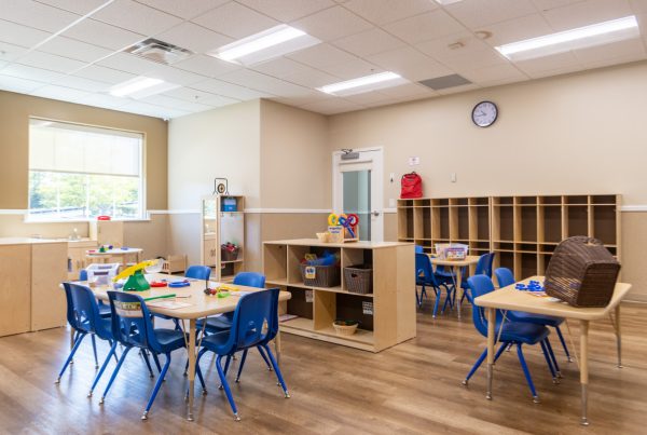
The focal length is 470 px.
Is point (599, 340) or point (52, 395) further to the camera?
point (599, 340)

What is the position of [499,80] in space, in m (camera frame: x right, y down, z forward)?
(2.59, -2.01, 6.84)

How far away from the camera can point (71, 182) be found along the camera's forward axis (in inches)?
325

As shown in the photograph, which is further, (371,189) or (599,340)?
(371,189)

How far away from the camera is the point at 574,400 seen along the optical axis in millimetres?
3129

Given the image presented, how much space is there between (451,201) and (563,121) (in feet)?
6.39

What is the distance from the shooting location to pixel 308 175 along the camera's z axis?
8734 mm

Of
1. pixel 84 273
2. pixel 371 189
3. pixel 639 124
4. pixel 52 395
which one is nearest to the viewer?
pixel 52 395

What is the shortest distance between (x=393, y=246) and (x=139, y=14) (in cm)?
334

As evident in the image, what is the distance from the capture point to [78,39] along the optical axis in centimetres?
517

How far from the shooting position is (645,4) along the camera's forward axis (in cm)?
448

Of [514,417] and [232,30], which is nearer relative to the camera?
[514,417]

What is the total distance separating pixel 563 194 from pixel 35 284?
6709mm

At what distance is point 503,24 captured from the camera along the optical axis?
15.9 ft

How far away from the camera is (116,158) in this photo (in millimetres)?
8883

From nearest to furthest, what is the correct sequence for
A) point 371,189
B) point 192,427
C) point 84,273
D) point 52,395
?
1. point 192,427
2. point 52,395
3. point 84,273
4. point 371,189

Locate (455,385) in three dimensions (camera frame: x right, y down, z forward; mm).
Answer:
(970, 1236, 3422)

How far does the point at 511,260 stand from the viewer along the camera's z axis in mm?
7055

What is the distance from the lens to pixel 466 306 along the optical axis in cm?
625

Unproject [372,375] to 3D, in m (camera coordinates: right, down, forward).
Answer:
(0.39, 1.24, 3.67)

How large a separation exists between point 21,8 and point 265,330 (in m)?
3.85

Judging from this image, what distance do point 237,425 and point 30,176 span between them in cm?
684

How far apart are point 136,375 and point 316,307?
5.84ft
